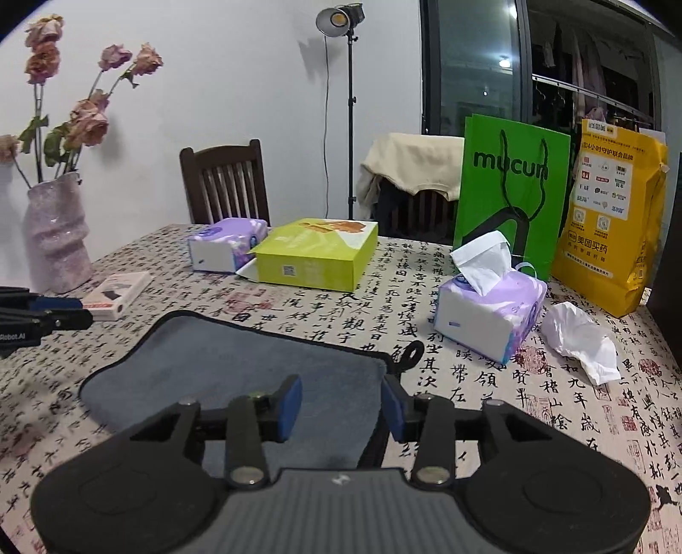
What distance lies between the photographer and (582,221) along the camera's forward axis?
0.400 metres

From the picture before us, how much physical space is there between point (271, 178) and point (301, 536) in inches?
59.17

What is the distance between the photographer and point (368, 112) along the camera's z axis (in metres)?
1.575

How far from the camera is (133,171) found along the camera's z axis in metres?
0.691

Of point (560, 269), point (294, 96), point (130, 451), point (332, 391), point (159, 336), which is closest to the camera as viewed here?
point (130, 451)

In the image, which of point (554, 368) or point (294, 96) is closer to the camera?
point (554, 368)

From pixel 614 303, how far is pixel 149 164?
1162 mm

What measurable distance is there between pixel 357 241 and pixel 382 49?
1686 mm

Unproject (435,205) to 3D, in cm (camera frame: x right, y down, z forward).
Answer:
(40.1, -44.2, 128.3)

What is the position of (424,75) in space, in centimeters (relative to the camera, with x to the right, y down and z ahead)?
(49.3, -140.1, 149.4)

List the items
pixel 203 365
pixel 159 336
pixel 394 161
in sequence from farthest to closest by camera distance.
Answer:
pixel 394 161, pixel 159 336, pixel 203 365

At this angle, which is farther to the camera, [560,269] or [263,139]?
[263,139]

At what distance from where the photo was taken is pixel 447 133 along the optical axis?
169.8cm

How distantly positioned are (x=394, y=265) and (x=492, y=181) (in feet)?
0.738

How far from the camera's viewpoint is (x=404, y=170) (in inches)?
48.53

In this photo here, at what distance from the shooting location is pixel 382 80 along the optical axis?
1491mm

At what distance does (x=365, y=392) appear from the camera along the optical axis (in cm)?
27.3

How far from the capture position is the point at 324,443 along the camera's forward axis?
221 millimetres

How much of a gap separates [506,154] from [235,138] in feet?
3.427

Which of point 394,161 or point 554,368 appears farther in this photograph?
point 394,161

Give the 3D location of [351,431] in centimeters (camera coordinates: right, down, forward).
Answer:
(0.6, 9.6, 23.1)

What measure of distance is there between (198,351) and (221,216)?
34.48 inches

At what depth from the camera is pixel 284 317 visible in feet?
1.332
